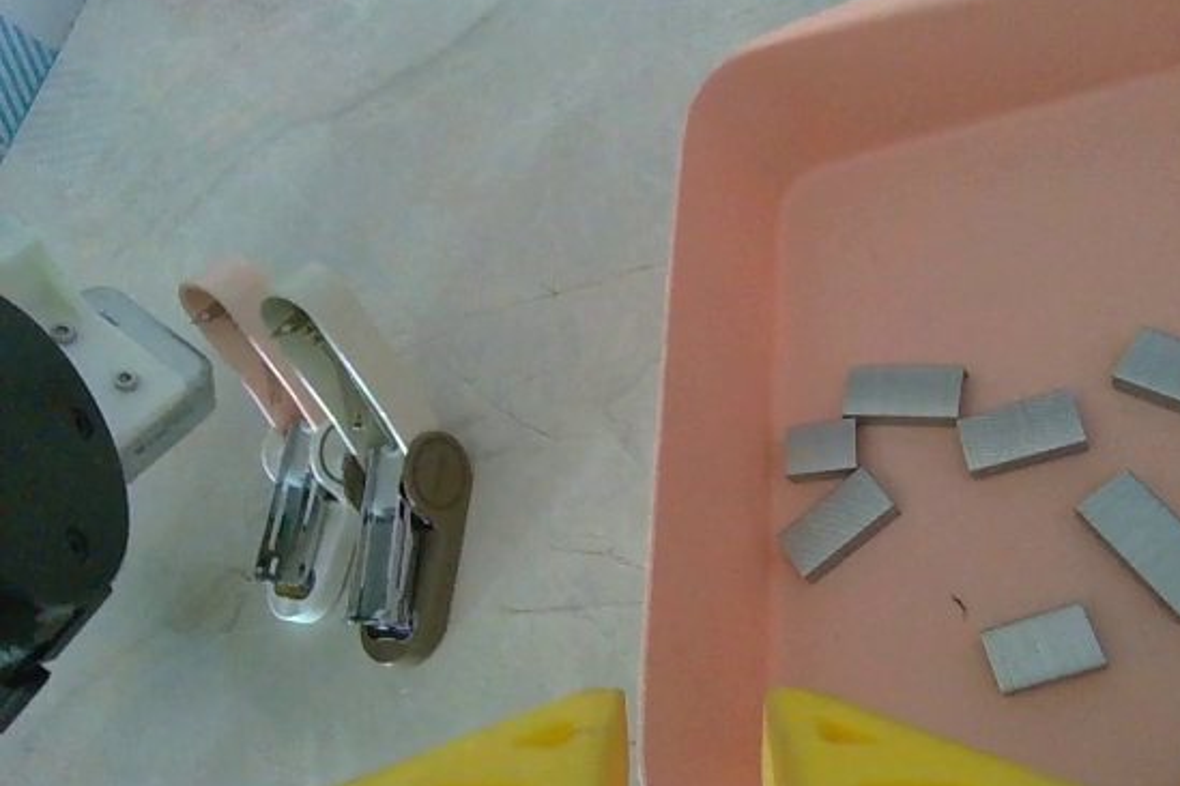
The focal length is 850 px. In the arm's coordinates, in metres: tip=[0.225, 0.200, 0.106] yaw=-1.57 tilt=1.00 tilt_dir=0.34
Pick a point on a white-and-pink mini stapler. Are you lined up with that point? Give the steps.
White-and-pink mini stapler: at (284, 510)
Where the gripper would land if it went straight down: (908, 773)
Offset right in the picture ≈ -0.182 m
Offset up in the picture ≈ 0.082 m
Picture right, in the arm's axes = (cos(yaw), sin(yaw)) = (cos(-1.57), sin(-1.57)) = (0.001, -1.000)
Picture up, in the arm's axes = (-sin(yaw), cos(yaw)) = (1.000, 0.001)
Move = offset right × picture right + offset up × picture up = -0.182 × (0.001, -1.000) + 0.082 × (1.000, 0.001) = (0.082, 0.182) m
Goal = tip + move = (0.225, 0.200) + (0.082, 0.182) = (0.307, 0.382) m
Distance to move = √(0.082² + 0.182²) = 0.200 m
Lined up (within 0.02 m)? 0.200 ≥ 0.02, so no
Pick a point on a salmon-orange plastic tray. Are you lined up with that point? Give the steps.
Salmon-orange plastic tray: at (721, 327)
Where the gripper would land if it went straight down: (908, 773)
Offset right in the picture ≈ -0.024 m
Offset up in the picture ≈ 0.096 m
Picture right, in the arm's axes = (cos(yaw), sin(yaw)) = (cos(-1.57), sin(-1.57)) = (0.001, -1.000)
Picture up, in the arm's axes = (-sin(yaw), cos(yaw)) = (1.000, 0.001)
Move = offset right × picture right + offset up × picture up = -0.024 × (0.001, -1.000) + 0.096 × (1.000, 0.001) = (0.096, 0.024) m
Goal = tip + move = (0.225, 0.200) + (0.096, 0.024) = (0.321, 0.224) m
Distance to move = √(0.096² + 0.024²) = 0.099 m
Lined up (within 0.02 m)? 0.099 ≥ 0.02, so no
